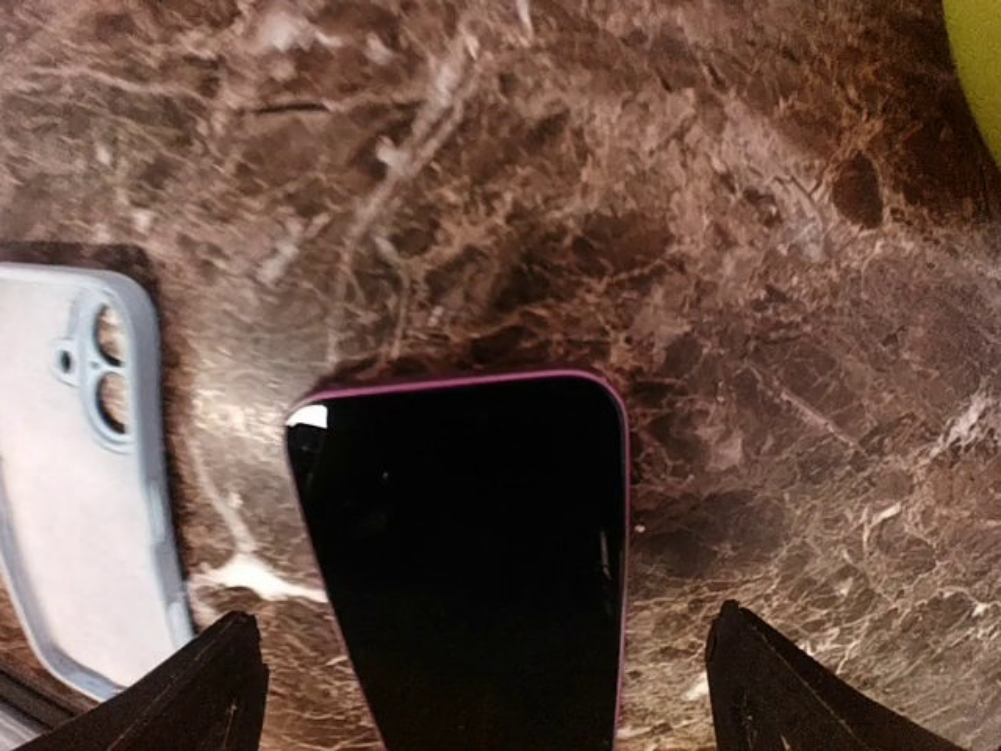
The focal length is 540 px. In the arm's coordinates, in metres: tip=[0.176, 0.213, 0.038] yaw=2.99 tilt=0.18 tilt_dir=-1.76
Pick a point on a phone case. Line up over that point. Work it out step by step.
Phone case: pixel (88, 554)
Spot straight below the gripper: (487, 585)
Offset right in the image ≈ -0.121 m
Offset up in the image ≈ -0.009 m (measured in the arm's xy plane; from this camera angle, the point appears above the landing spot)
Image right, in the arm's axes = (cos(yaw), sin(yaw)) = (cos(2.99), sin(2.99)) = (-0.989, 0.151)
Image up, in the arm's axes = (-sin(yaw), cos(yaw)) = (-0.151, -0.989)
Move = offset right · image right + offset up · image up = -0.121 · (-0.989, 0.151) + (-0.009) · (-0.151, -0.989) = (0.121, -0.009) m
Goal = tip + move = (0.176, 0.213) + (0.121, -0.009) = (0.297, 0.204) m
Distance to move = √(0.121² + (-0.009)²) = 0.121 m
Lined up already (within 0.02 m)? 0.121 ≥ 0.02, so no
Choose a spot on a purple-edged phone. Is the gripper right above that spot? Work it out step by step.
Purple-edged phone: pixel (463, 501)
Spot straight below the gripper: (487, 585)
Offset right in the image ≈ -0.004 m
Offset up in the image ≈ 0.022 m
Image right, in the arm's axes = (cos(yaw), sin(yaw)) = (cos(2.99), sin(2.99)) = (-0.989, 0.151)
Image up, in the arm's axes = (-sin(yaw), cos(yaw)) = (-0.151, -0.989)
Move = offset right · image right + offset up · image up = -0.004 · (-0.989, 0.151) + 0.022 · (-0.151, -0.989) = (0.001, -0.022) m
Goal = tip + move = (0.176, 0.213) + (0.001, -0.022) = (0.177, 0.191) m
Distance to move = √(0.001² + (-0.022)²) = 0.022 m
Lined up (within 0.02 m)? 0.022 ≥ 0.02, so no
